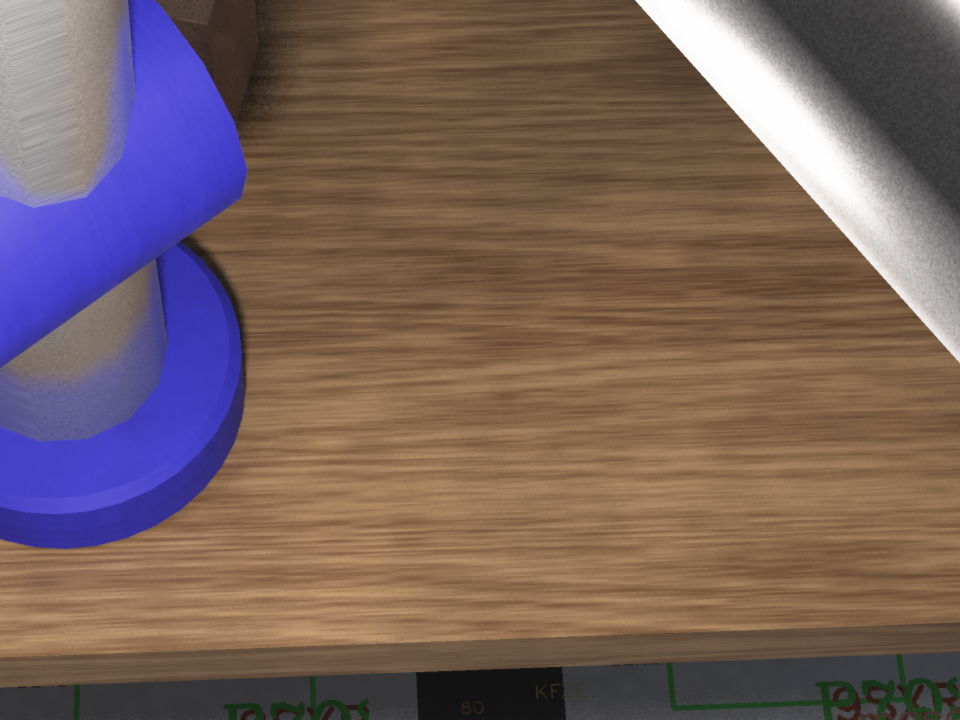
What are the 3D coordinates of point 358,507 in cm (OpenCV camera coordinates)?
(-4.4, 5.3, 93.4)

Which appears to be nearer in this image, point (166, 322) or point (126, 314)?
point (126, 314)

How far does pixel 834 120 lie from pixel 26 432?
0.606 metres

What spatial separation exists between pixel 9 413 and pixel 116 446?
3.9cm

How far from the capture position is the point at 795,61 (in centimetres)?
33.5

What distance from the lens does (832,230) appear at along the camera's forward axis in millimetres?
1001

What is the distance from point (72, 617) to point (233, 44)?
228mm

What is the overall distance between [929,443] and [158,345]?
0.934 ft

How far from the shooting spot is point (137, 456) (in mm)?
902

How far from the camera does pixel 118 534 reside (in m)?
0.917

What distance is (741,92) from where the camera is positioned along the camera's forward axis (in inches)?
13.81

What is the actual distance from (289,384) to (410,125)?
0.126m

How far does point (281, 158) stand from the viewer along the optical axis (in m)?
1.010

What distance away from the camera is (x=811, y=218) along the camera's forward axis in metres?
1.004

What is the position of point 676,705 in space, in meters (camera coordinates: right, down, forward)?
(0.119, 0.209, 1.570)

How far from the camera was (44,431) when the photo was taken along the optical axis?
0.898 m

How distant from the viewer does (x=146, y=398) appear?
914 millimetres

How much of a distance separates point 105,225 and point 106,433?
133 millimetres

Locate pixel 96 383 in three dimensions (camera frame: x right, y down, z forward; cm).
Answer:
(-13.0, 0.8, 87.9)
